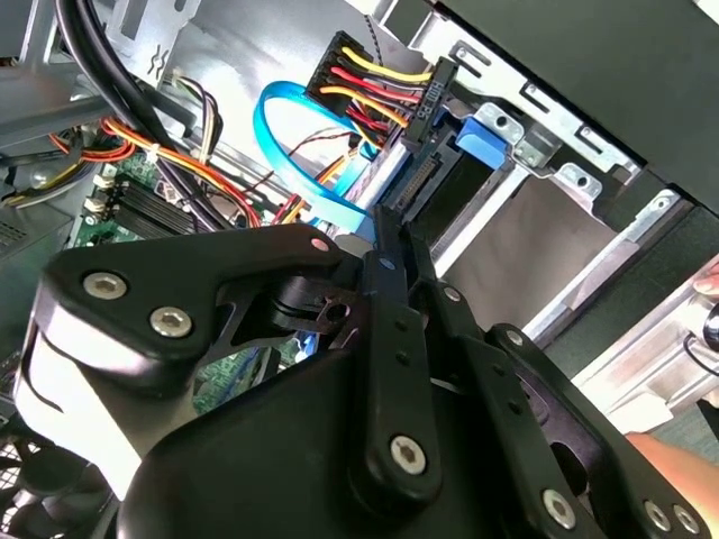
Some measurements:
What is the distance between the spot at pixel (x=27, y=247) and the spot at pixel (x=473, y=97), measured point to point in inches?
11.9 in

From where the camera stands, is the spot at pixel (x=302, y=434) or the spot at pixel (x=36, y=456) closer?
The closer one is the spot at pixel (x=302, y=434).

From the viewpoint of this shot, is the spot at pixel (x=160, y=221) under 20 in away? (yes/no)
yes

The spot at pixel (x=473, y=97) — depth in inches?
5.6 in from the camera.

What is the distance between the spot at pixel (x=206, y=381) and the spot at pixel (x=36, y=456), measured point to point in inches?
That's roughly 5.0 in.

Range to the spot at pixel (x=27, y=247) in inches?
The camera is 11.6 in from the spot at pixel (x=27, y=247).

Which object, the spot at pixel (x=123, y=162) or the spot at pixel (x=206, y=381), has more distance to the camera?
The spot at pixel (x=206, y=381) is further away.

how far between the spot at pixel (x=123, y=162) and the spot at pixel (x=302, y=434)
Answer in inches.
My estimate is 11.7 in.

